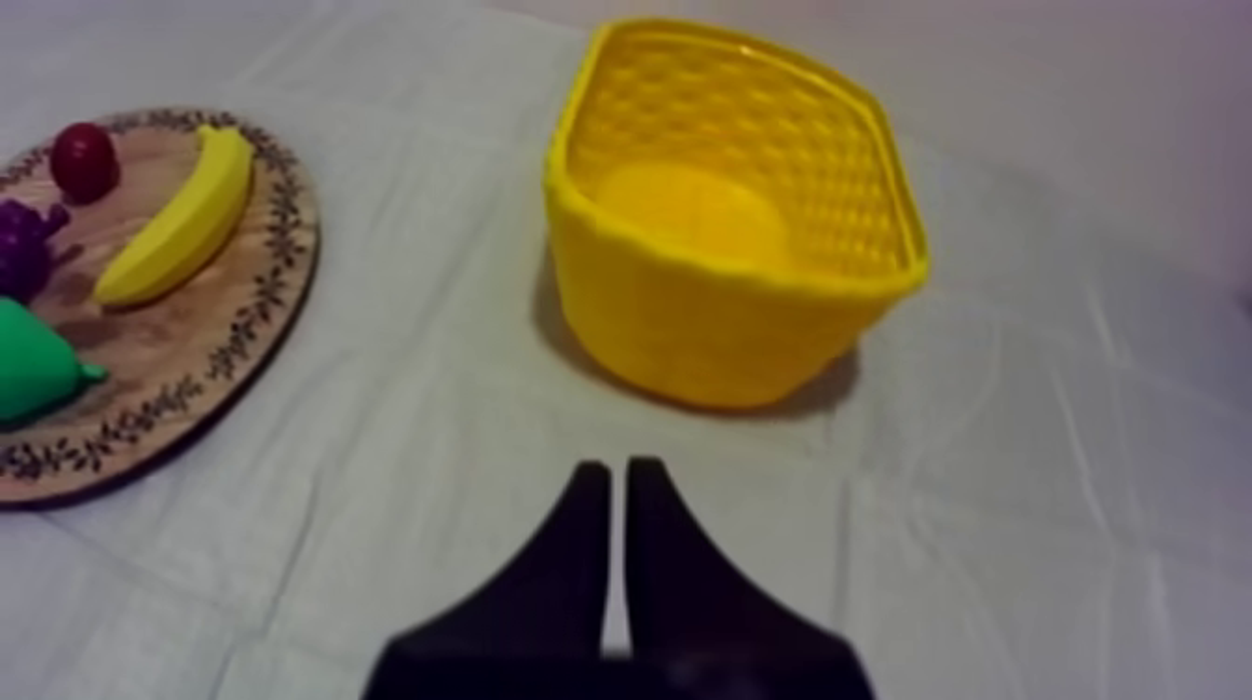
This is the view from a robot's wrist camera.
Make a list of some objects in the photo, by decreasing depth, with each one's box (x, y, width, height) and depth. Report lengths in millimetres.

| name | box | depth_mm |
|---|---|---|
| yellow basket | [546, 20, 382, 388] | 469 |
| red toy fruit | [50, 123, 69, 82] | 340 |
| yellow toy banana | [95, 127, 158, 180] | 324 |
| round wooden plate | [0, 108, 319, 400] | 304 |
| green toy pepper | [0, 298, 106, 126] | 256 |

